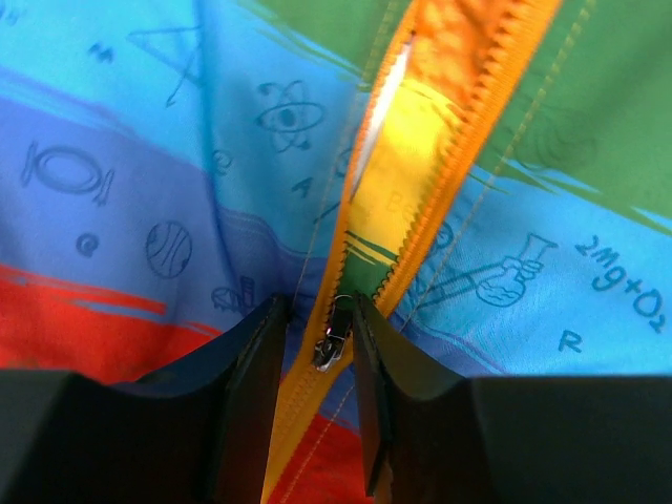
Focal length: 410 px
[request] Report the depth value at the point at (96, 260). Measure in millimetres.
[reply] 132
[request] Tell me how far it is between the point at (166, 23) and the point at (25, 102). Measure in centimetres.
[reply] 4.7
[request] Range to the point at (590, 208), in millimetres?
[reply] 118
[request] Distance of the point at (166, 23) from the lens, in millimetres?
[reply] 112
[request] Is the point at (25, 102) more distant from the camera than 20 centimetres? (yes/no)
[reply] No.
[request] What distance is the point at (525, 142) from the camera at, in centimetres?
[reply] 11.5
